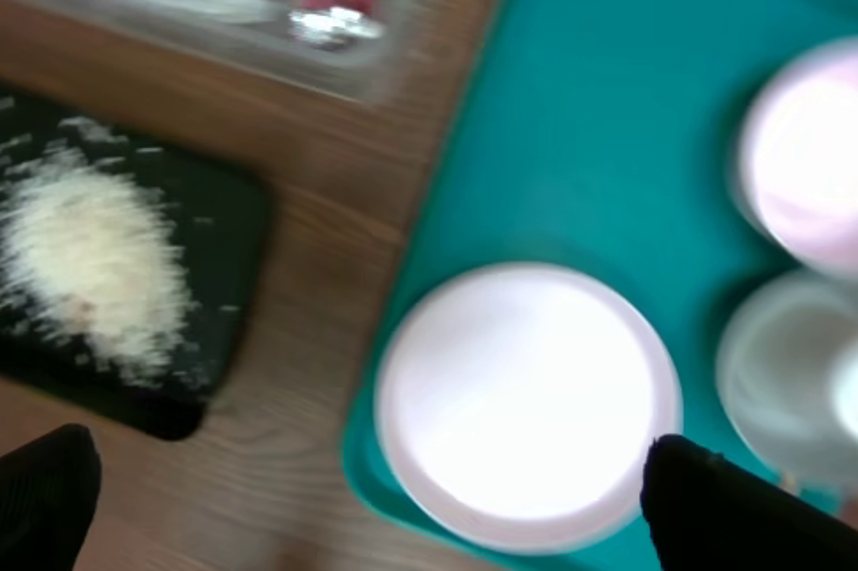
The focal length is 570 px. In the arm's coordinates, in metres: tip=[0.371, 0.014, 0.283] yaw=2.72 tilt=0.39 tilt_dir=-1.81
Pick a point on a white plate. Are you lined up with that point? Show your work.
White plate: at (531, 392)
Where the gripper would land: (405, 276)
Gap right in the picture ≈ 0.085 m
Gap up in the picture ≈ -0.075 m
Picture right, in the arm's axes = (cos(yaw), sin(yaw)) = (cos(2.72), sin(2.72)) = (-0.912, 0.409)
Picture up, in the arm's axes = (-sin(yaw), cos(yaw)) = (-0.409, -0.912)
Move = gap right · picture right + gap up · picture up = 0.085 · (-0.912, 0.409) + (-0.075) · (-0.409, -0.912) = (-0.047, 0.103) m
Goal = tip + move = (0.371, 0.014) + (-0.047, 0.103) = (0.324, 0.117) m
Length of the move = √((-0.047)² + 0.103²) = 0.113 m
Lined up (within 0.02 m)? 0.113 ≥ 0.02, so no
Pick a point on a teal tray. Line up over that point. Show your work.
Teal tray: at (656, 23)
Where the gripper would land: (405, 276)
Gap right in the picture ≈ 0.154 m
Gap up in the picture ≈ 0.161 m
Picture right, in the arm's axes = (cos(yaw), sin(yaw)) = (cos(2.72), sin(2.72)) = (-0.912, 0.409)
Picture up, in the arm's axes = (-sin(yaw), cos(yaw)) = (-0.409, -0.912)
Move = gap right · picture right + gap up · picture up = 0.154 · (-0.912, 0.409) + 0.161 · (-0.409, -0.912) = (-0.206, -0.084) m
Goal = tip + move = (0.371, 0.014) + (-0.206, -0.084) = (0.165, -0.070) m
Length of the move = √((-0.206)² + (-0.084)²) = 0.222 m
Lined up already (within 0.02 m)? 0.222 ≥ 0.02, so no
